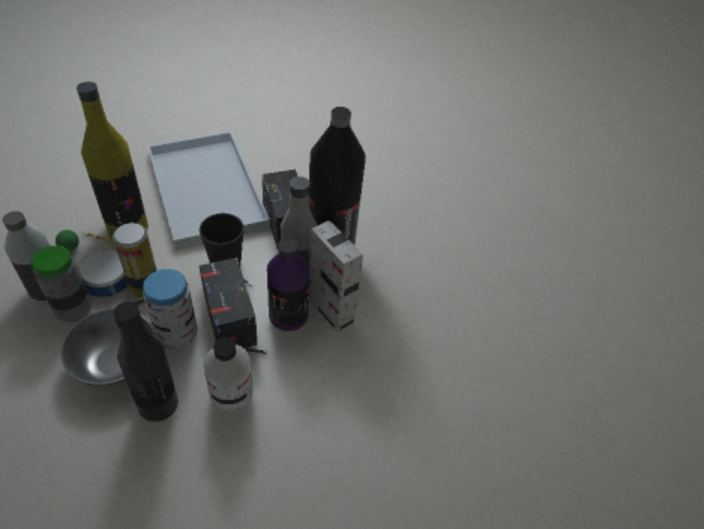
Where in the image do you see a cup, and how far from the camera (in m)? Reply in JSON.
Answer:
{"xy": [222, 233], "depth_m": 1.043}

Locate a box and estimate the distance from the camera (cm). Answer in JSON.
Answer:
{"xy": [333, 275], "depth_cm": 90.5}

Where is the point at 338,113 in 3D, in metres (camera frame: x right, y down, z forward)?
(-0.022, -0.220, 0.869)

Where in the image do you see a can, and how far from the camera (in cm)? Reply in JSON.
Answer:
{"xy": [134, 256], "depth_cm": 92.0}

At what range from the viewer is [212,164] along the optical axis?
4.082 ft

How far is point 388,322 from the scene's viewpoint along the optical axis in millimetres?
1011

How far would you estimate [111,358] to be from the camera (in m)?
0.913

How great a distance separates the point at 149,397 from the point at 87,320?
201 mm

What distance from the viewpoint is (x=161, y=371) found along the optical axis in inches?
30.72

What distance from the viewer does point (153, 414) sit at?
0.836m

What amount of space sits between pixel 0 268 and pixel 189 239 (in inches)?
13.12

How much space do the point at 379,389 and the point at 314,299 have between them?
0.634 feet

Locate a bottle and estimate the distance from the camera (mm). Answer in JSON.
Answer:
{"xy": [336, 175], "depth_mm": 902}

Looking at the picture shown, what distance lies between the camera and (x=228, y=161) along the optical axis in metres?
1.255

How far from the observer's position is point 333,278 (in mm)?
910

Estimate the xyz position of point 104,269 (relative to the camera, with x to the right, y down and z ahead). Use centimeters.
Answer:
(-42.5, 0.9, 99.1)

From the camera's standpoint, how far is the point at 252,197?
118.6cm

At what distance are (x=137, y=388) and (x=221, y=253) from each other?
286 mm
